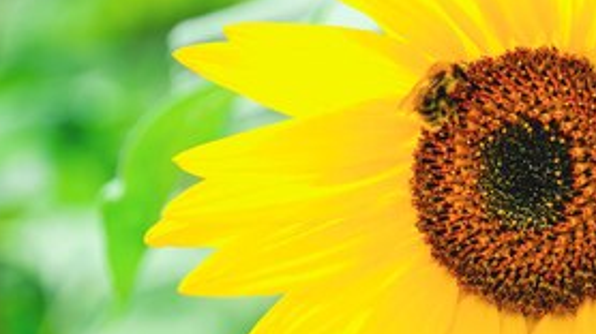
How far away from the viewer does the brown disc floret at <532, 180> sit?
56.4 cm.
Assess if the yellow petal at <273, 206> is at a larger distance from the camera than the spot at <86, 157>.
No.
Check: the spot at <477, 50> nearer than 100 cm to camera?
Yes.
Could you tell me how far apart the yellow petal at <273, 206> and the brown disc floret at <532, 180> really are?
6.7 cm.
